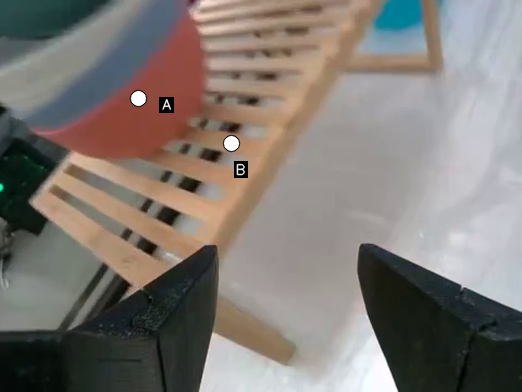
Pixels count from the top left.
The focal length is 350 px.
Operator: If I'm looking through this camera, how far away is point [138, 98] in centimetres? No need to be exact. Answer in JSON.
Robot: {"estimate_cm": 23}
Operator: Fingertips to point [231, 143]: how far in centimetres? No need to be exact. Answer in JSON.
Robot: {"estimate_cm": 16}
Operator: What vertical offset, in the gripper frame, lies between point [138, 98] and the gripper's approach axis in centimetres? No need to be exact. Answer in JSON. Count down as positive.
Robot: {"down_cm": -4}
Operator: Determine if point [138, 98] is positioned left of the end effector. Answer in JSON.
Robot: {"estimate": true}
